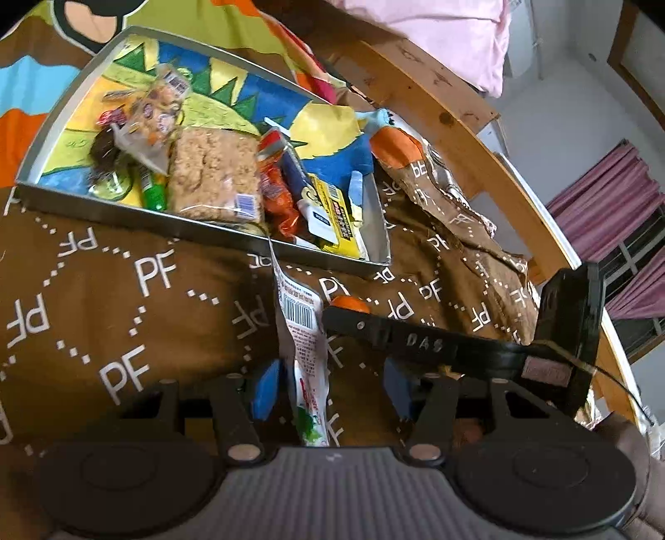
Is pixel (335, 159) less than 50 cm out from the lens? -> yep
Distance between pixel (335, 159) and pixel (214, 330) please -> Looks like 287 mm.
